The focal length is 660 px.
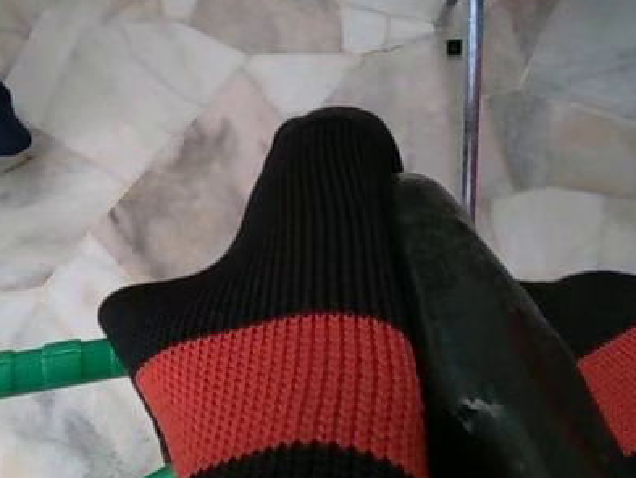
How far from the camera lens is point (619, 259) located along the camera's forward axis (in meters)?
0.882

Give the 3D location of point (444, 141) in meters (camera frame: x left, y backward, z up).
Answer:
(-0.185, -0.975, 0.144)

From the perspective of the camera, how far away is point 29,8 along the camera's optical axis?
1.203m

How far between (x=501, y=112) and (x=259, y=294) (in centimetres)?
98.4

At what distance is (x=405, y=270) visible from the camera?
0.070 meters

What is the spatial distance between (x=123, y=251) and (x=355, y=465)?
936 mm

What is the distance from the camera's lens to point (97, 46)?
3.738ft

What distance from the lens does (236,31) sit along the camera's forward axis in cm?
111.5

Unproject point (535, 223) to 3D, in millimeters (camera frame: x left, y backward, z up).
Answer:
(-293, -913, 22)

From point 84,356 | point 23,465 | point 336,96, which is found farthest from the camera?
point 336,96

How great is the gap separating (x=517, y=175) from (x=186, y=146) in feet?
1.637

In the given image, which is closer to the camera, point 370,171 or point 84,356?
point 370,171

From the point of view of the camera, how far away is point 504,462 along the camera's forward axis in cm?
7.3

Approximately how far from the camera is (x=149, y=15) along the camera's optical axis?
1157 mm

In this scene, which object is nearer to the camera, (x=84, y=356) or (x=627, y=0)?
(x=84, y=356)

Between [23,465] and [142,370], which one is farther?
[23,465]

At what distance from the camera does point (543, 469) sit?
0.072 metres

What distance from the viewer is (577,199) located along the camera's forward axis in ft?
3.021

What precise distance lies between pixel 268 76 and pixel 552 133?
17.47 inches

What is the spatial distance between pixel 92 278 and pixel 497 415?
3.075ft

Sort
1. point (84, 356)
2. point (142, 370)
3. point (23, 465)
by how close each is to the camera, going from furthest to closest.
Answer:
1. point (23, 465)
2. point (84, 356)
3. point (142, 370)

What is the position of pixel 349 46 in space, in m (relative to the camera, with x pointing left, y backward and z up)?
(-0.051, -1.071, 0.318)

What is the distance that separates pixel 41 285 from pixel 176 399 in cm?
96.7
